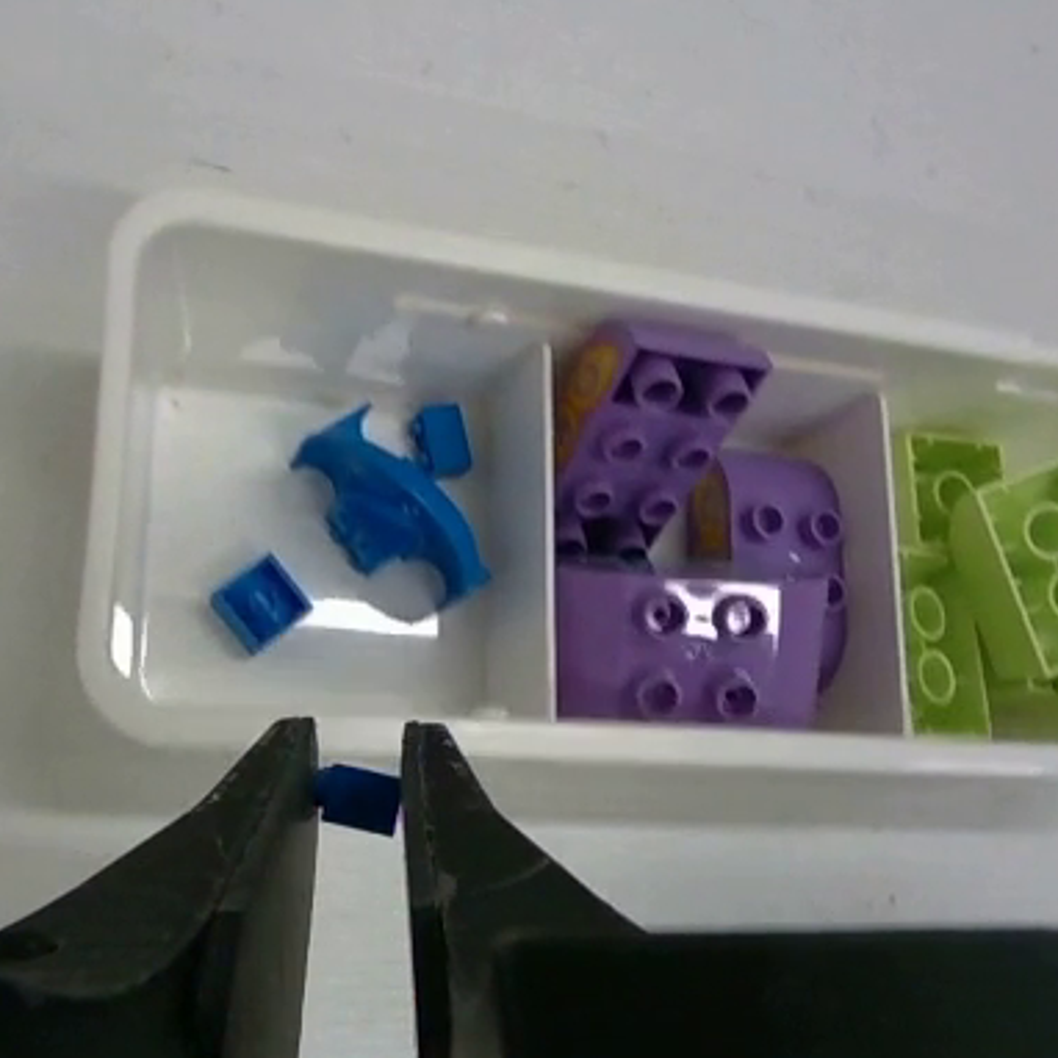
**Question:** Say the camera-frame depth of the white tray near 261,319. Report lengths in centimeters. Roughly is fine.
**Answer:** 22 cm

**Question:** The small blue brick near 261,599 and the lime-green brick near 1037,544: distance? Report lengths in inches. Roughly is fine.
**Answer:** 7 in

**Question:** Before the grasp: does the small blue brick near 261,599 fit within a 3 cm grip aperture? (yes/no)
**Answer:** yes

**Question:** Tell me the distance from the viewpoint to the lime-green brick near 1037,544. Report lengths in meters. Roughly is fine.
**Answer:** 0.26 m

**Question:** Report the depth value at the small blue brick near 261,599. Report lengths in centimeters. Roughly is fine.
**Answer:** 23 cm

